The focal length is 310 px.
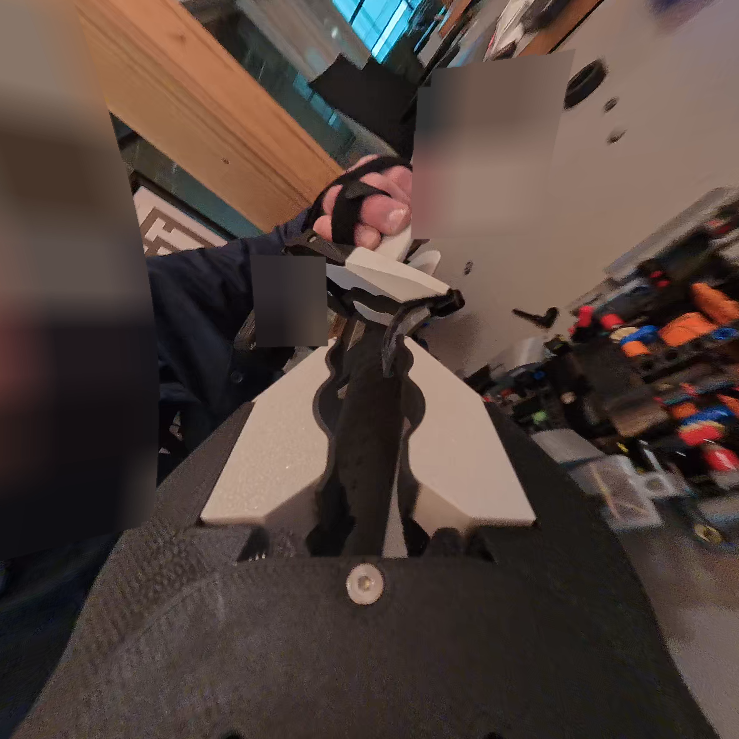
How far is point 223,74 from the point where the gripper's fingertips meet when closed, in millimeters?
761

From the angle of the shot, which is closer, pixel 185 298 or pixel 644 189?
pixel 644 189

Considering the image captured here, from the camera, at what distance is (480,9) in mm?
1200

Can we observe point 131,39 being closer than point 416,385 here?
No

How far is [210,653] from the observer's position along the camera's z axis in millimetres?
42

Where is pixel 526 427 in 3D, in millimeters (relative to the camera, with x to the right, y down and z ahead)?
(84, 31, 165)

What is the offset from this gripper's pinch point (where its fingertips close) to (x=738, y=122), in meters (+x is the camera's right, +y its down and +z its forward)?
(0.230, -0.140, 0.042)

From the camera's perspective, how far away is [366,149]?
403.2cm

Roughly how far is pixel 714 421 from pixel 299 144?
0.810 metres

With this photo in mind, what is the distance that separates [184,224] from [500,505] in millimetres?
937

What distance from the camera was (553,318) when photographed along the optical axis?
0.736 ft

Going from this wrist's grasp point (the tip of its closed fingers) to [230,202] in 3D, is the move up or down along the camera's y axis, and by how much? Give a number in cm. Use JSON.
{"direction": "up", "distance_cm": 36.8}

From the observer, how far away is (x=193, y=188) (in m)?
3.385

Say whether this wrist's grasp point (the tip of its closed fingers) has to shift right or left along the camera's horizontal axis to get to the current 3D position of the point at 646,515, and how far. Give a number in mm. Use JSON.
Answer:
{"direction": "right", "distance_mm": 88}

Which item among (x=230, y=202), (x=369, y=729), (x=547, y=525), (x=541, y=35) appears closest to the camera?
(x=369, y=729)

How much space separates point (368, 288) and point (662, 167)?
0.230 meters

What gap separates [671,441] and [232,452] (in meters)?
0.147

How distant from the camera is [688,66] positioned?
0.251 metres

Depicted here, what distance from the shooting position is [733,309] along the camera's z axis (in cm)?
11.8

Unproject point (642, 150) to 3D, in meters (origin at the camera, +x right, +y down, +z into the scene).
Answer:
(0.214, -0.172, 0.243)

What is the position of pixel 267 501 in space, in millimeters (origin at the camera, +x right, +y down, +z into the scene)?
(-22, 28, 66)

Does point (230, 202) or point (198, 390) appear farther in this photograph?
point (230, 202)

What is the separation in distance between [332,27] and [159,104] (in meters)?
5.699

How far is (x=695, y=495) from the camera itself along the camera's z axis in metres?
0.110

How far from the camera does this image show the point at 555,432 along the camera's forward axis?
0.132 m

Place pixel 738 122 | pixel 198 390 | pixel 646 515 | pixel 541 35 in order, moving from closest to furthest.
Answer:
pixel 646 515
pixel 738 122
pixel 198 390
pixel 541 35

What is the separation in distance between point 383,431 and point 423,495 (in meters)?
0.221
